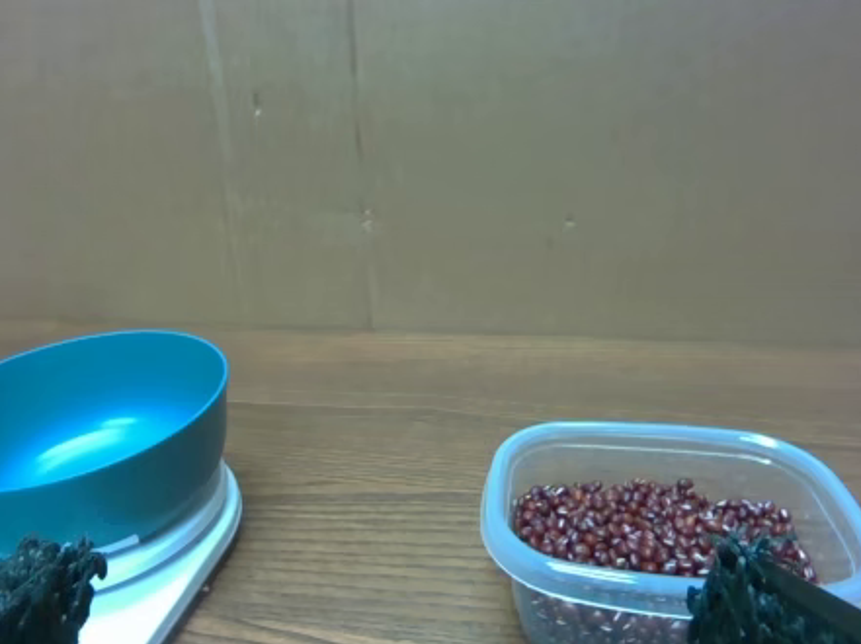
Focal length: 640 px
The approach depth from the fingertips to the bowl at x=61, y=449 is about 26.0 cm.
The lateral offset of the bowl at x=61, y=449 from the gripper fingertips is 21.5 cm to the left.
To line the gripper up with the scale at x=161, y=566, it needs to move 12.5 cm to the left.
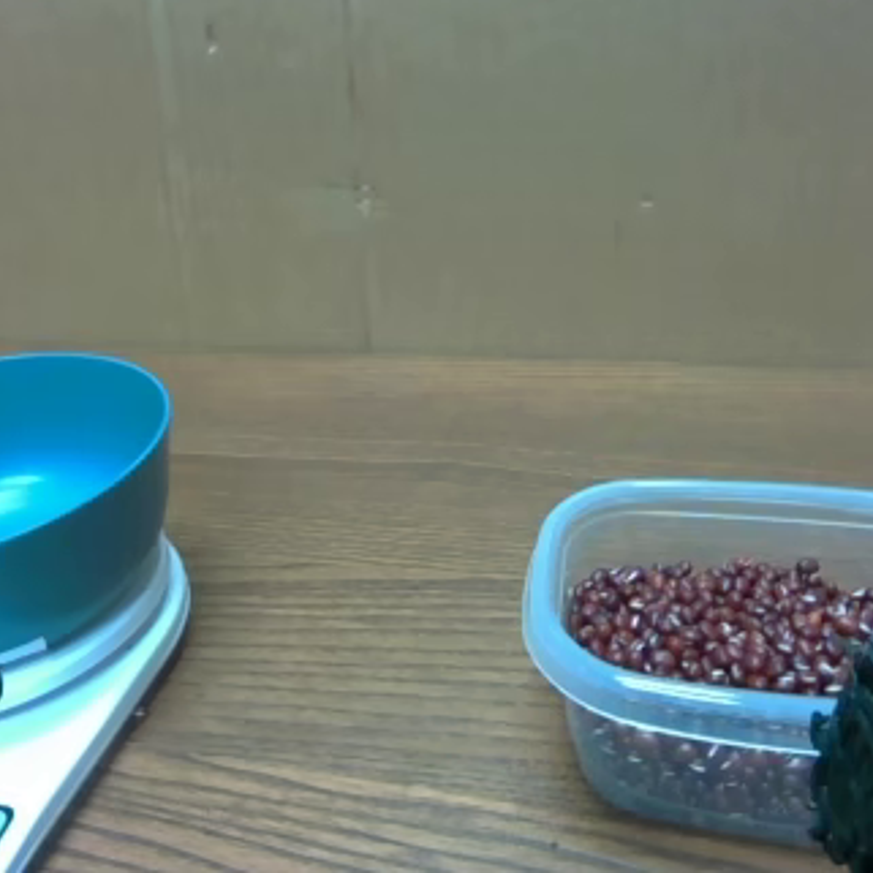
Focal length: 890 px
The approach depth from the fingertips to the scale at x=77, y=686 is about 17.6 cm.
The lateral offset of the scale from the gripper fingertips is 12.4 cm to the left.
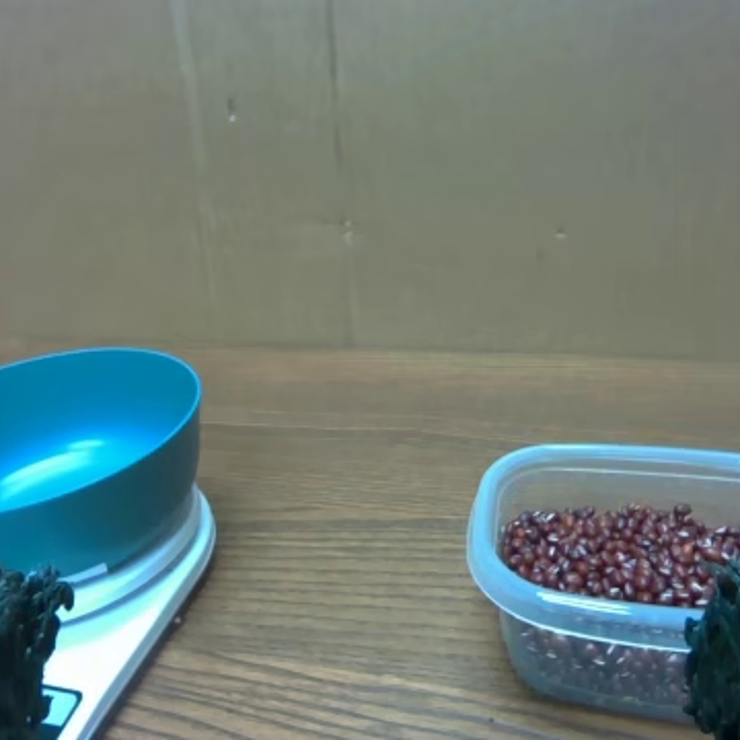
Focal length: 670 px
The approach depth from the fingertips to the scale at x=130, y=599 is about 17.6 cm.
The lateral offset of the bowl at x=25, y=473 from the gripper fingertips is 21.5 cm to the left.
